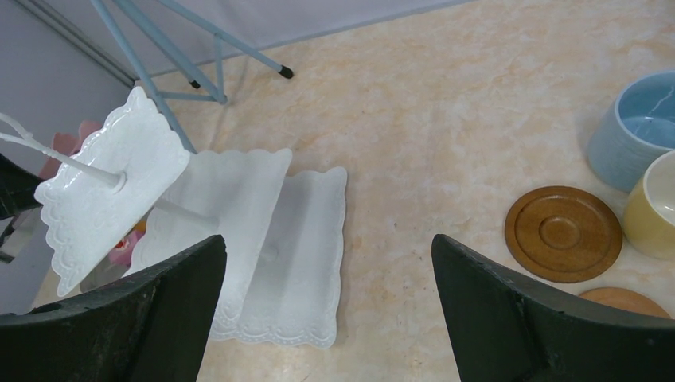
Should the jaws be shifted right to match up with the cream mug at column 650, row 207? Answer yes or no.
Yes.

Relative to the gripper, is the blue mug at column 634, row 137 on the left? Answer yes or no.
No.

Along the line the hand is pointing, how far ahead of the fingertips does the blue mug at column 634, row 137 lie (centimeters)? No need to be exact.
16cm.

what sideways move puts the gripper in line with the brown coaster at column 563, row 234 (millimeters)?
Right 253mm.

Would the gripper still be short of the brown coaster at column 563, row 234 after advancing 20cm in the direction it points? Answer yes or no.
No.

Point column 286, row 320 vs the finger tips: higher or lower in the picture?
Lower.

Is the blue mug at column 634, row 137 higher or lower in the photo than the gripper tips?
Higher.

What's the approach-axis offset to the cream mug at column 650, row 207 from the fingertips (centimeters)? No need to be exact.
9cm.

